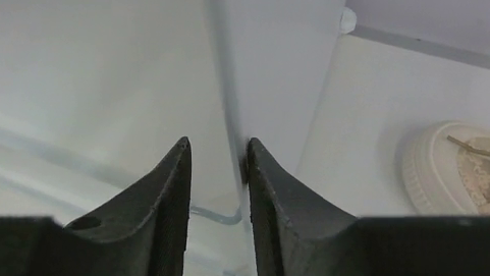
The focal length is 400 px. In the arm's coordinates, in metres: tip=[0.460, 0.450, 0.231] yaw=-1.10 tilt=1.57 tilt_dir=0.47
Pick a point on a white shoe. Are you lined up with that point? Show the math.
White shoe: at (461, 169)
Where the gripper would land if lowered vertically: (230, 210)
Offset right in the image ≈ 0.167 m
Offset up in the image ≈ 0.066 m
Image right, in the arm's axes = (cos(yaw), sin(yaw)) = (cos(-1.10), sin(-1.10)) = (0.454, -0.891)
Image up, in the arm's axes = (-sin(yaw), cos(yaw)) = (0.891, 0.454)
Move = offset right × image right + offset up × image up = 0.167 × (0.454, -0.891) + 0.066 × (0.891, 0.454) = (0.135, -0.119) m
Target = tip + move = (0.460, 0.450) + (0.135, -0.119) = (0.595, 0.331) m
Length of the move = √(0.135² + (-0.119)²) = 0.180 m
Lined up (within 0.02 m)? 0.180 ≥ 0.02, so no
